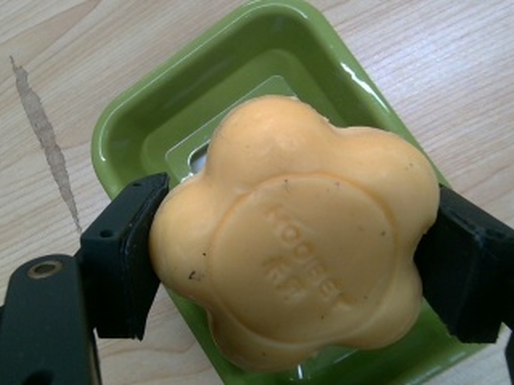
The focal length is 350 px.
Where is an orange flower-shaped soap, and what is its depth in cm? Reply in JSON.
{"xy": [289, 228], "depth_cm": 6.6}
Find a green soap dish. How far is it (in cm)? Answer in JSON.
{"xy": [272, 52], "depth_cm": 13.0}
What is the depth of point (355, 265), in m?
0.069
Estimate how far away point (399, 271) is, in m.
0.074
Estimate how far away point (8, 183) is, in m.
0.167
